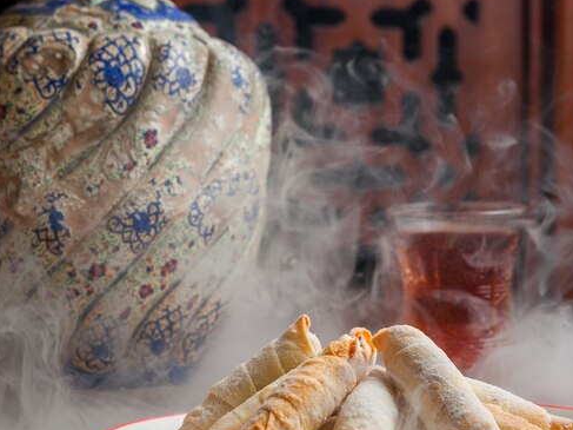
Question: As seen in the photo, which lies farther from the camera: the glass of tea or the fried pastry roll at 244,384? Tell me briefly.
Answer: the glass of tea

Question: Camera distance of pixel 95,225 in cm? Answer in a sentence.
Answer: The camera is 81.2 cm from pixel 95,225.

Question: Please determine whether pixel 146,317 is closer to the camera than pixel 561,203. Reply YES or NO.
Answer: YES

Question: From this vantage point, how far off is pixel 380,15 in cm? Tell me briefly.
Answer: Maybe 106.9 cm.

